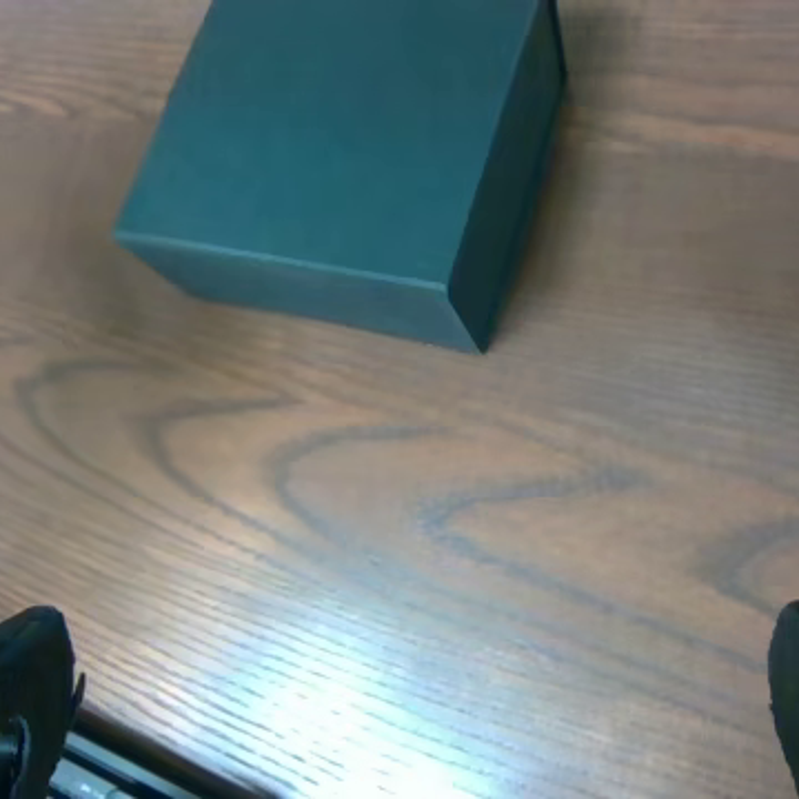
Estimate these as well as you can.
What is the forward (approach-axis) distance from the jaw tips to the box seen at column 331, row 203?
Roughly 0.283 meters ahead of the tips.
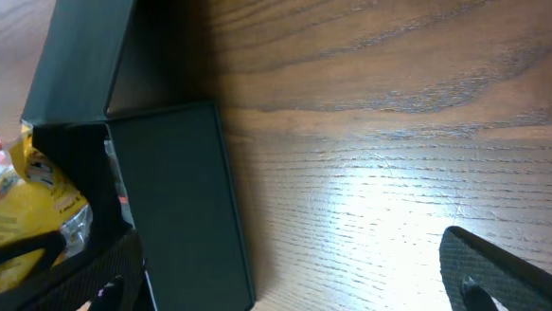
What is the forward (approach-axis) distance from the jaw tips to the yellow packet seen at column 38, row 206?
Roughly 0.125 meters ahead of the tips.
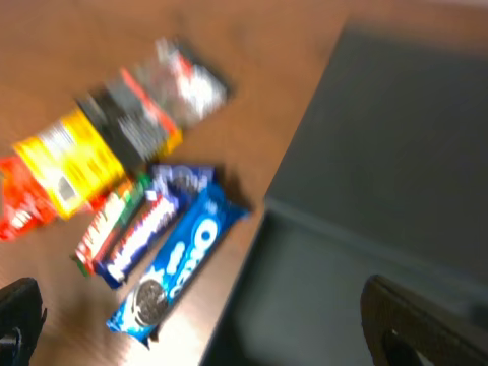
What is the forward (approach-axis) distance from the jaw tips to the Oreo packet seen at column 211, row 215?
Roughly 0.217 meters ahead of the tips.
